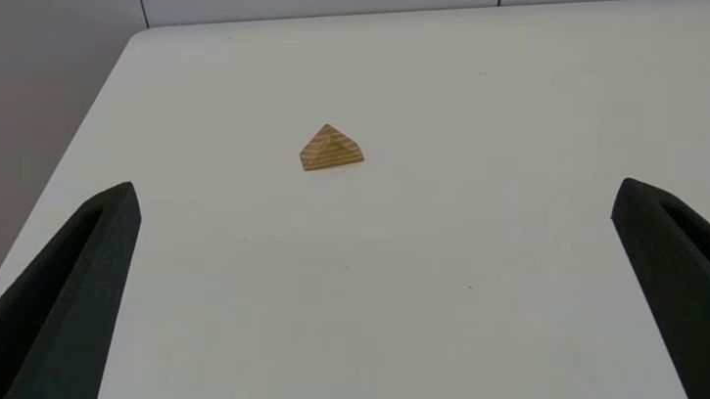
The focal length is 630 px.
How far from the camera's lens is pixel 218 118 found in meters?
0.560

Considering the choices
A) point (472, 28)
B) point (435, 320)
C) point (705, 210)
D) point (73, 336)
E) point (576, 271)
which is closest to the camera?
point (73, 336)

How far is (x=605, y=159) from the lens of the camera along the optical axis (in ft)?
1.620

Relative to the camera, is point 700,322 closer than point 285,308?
Yes

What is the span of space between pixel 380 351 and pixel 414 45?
1.278 feet

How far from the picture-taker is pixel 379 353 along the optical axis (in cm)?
35.8

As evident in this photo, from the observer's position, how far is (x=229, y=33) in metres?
0.701

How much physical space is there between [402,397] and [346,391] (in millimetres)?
31

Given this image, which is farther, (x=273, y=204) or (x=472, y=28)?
(x=472, y=28)

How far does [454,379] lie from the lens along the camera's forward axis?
1.122 ft

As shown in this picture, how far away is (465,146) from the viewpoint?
0.514 meters

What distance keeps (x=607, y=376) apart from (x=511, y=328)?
57 mm

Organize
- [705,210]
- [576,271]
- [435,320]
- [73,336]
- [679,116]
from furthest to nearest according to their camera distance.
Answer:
[679,116] → [705,210] → [576,271] → [435,320] → [73,336]

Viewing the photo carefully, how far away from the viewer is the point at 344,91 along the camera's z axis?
0.590 metres

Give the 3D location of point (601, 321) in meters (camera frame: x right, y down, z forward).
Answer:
(0.145, 0.072, 0.371)

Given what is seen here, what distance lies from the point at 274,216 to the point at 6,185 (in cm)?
60.0

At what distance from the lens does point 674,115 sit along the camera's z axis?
1.774 ft

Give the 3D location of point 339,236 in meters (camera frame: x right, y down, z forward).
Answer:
(-0.011, 0.026, 0.436)

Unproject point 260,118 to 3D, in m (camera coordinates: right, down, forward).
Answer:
(-0.084, -0.070, 0.558)

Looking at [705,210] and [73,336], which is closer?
[73,336]

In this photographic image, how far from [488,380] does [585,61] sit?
1.291 feet

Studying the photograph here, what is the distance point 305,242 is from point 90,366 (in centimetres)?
34.1

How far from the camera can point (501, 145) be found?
1.691 feet
